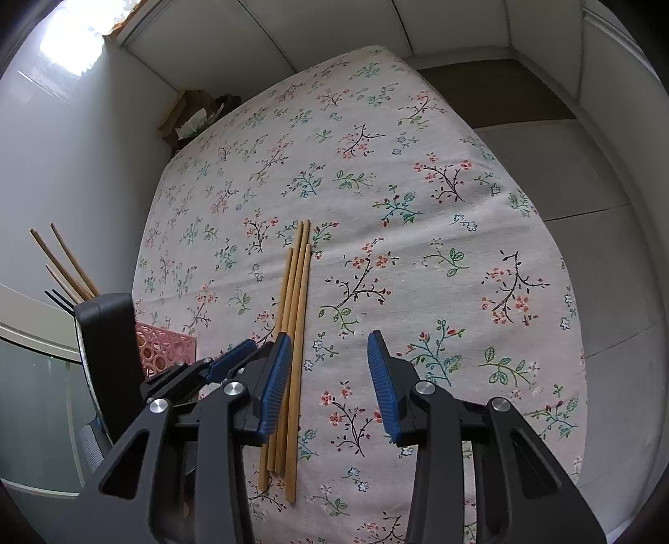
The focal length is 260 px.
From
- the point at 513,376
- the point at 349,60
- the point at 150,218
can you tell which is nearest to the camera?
the point at 513,376

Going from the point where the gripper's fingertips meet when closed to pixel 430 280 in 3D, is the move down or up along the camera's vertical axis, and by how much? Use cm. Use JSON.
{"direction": "up", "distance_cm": 3.4}

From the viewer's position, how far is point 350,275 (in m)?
0.212

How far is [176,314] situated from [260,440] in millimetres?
314

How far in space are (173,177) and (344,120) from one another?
1.312 feet

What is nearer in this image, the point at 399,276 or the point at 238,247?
the point at 399,276

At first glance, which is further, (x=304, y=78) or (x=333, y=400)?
(x=304, y=78)

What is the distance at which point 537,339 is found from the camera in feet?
0.422

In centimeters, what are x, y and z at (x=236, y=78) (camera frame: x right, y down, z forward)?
(-32.5, -69.4, 65.7)

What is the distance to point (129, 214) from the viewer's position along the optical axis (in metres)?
0.512

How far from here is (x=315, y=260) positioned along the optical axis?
233 mm

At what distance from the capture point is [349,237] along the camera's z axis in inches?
8.87

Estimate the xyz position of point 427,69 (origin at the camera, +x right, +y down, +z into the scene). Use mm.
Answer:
(356, -765, 666)

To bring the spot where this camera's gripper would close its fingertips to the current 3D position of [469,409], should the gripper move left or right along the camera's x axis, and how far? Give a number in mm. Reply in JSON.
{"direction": "right", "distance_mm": 43}

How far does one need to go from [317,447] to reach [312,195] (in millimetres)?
237

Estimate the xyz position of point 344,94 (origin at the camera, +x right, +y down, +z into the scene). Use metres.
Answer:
(0.020, -0.256, 0.294)

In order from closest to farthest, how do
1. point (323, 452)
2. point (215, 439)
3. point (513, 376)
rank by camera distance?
point (215, 439)
point (513, 376)
point (323, 452)

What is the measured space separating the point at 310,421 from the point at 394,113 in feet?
1.060

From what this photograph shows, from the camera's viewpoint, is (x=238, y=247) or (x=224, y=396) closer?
(x=224, y=396)

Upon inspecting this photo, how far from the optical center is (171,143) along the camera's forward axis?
24.89 inches

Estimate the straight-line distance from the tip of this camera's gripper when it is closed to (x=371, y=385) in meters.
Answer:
0.069

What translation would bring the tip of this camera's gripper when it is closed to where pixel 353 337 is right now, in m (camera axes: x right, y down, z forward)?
(0.017, 0.009, 0.065)

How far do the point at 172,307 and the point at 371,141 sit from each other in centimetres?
33.4

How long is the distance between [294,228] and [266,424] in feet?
0.703

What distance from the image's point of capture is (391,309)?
0.616ft

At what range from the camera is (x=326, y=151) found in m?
0.271

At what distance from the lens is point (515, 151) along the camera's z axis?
18.22 inches
